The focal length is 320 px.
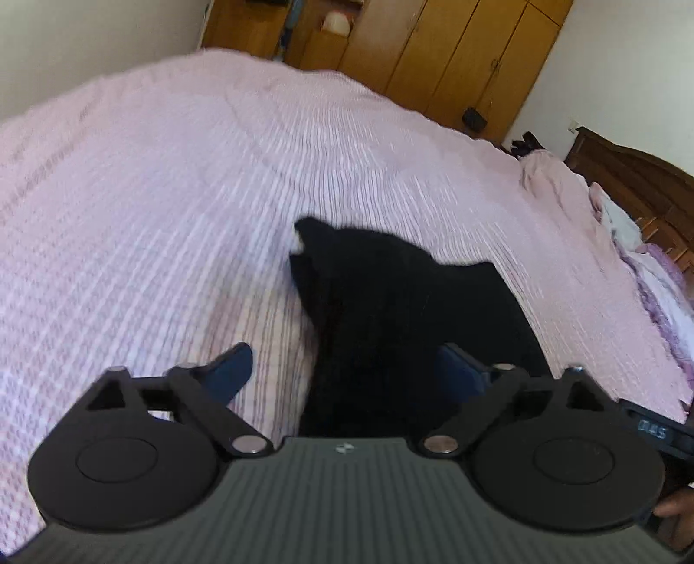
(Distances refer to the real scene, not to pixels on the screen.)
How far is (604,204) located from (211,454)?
1570 mm

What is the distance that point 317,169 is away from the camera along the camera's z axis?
46.1 cm

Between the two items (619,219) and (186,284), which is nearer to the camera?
(186,284)

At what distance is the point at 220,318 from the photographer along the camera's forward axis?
0.218 metres

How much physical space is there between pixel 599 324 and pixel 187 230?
0.658 m

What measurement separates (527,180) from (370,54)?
5.476 feet

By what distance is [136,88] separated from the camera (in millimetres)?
482

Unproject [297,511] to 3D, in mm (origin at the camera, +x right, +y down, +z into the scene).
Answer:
(-9, 40, 42)

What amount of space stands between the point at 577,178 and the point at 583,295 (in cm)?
98.5

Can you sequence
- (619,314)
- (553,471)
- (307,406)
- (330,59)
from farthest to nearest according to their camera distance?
1. (330,59)
2. (619,314)
3. (307,406)
4. (553,471)

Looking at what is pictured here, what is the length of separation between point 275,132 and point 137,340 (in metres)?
0.445

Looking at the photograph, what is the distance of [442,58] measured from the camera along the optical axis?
81.23 inches

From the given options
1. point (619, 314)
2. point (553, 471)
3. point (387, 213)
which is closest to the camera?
point (553, 471)

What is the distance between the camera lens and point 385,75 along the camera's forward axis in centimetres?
216.9

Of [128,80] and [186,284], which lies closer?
[186,284]

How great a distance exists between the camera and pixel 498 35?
74.54 inches

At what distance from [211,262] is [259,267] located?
4.2 cm

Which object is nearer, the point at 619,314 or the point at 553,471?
the point at 553,471

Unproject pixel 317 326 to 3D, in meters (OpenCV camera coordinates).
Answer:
(-0.025, 0.040, 0.242)

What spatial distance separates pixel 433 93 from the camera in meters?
2.252

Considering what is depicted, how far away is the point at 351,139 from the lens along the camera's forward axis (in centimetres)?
63.2

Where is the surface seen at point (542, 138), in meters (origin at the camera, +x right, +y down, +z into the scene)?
(1.471, -1.033, 1.997)

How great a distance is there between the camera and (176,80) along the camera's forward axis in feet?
1.937
